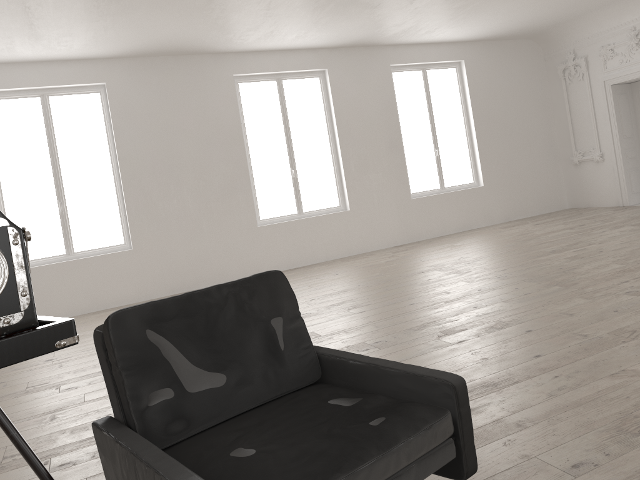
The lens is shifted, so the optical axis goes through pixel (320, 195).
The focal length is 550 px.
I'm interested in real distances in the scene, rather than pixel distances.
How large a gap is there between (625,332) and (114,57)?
7.81 meters

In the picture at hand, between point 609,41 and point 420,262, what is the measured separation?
6.41 metres

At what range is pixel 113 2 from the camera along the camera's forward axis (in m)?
6.45

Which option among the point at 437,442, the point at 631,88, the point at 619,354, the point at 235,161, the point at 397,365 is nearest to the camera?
the point at 437,442

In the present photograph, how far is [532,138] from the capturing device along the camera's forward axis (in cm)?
1198

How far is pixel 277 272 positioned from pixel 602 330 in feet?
8.66

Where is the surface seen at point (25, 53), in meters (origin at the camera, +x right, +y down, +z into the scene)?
(-4.12, -1.99, 7.74)

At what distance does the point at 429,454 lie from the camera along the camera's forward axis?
1723 mm

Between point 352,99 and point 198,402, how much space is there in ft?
28.6

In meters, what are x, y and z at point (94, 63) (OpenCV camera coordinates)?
(-3.49, -2.04, 8.53)

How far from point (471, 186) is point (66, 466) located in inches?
382

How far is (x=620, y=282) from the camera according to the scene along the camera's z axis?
5.10 m

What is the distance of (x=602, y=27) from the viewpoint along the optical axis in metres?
10.8

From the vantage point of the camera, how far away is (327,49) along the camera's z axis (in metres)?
10.1

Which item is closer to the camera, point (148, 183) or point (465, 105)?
point (148, 183)

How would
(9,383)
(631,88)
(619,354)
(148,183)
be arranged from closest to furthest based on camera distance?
(619,354) → (9,383) → (148,183) → (631,88)

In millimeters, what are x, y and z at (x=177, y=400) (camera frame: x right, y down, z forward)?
(-505, 729, 1963)

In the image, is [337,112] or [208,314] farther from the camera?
[337,112]

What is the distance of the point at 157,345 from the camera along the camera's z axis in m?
2.01

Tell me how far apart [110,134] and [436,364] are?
676 centimetres

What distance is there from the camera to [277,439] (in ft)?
5.78

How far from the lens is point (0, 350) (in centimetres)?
152

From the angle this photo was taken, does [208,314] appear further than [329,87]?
No
